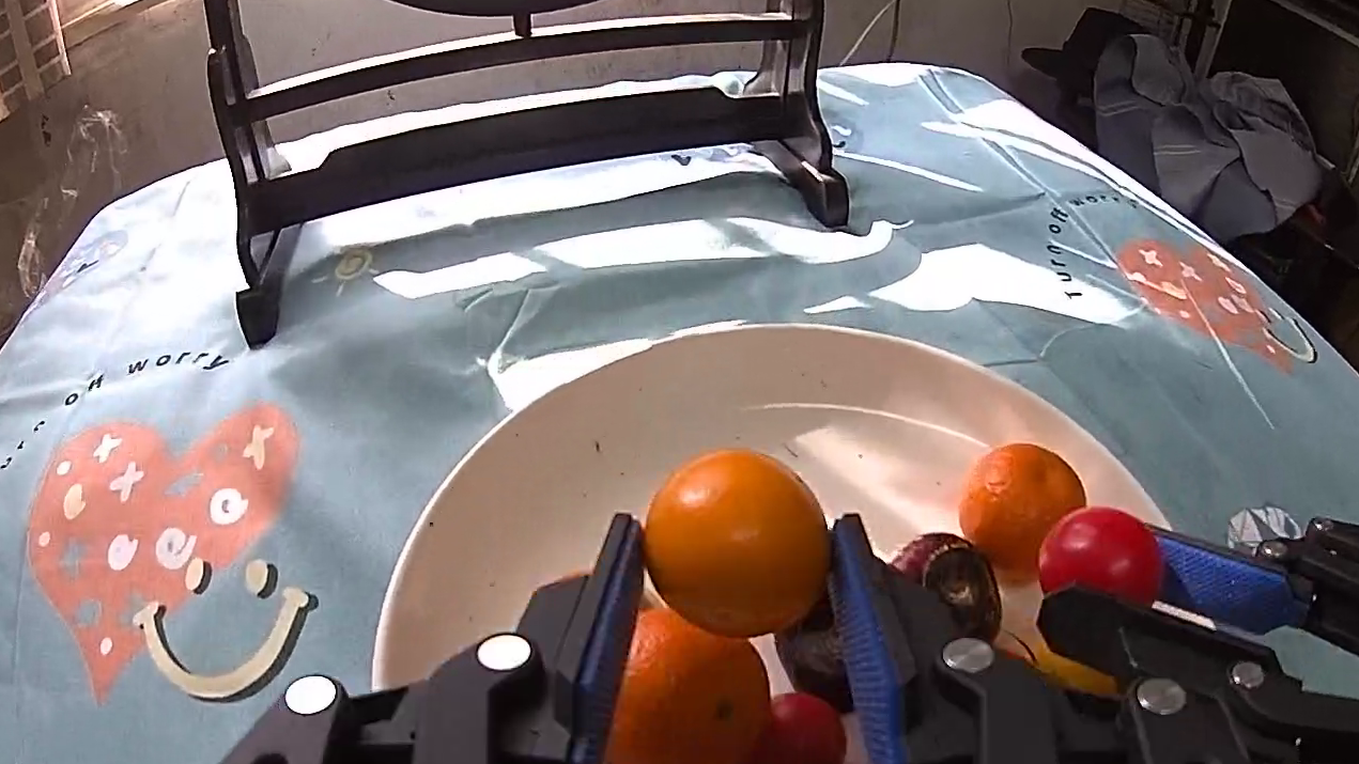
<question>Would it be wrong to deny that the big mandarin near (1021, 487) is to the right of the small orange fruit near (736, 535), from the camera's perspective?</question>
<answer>Yes</answer>
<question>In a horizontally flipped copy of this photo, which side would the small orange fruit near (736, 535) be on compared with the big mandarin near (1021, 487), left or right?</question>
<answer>Right</answer>
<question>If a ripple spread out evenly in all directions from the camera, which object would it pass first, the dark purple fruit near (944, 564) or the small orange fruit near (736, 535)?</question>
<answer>The small orange fruit</answer>
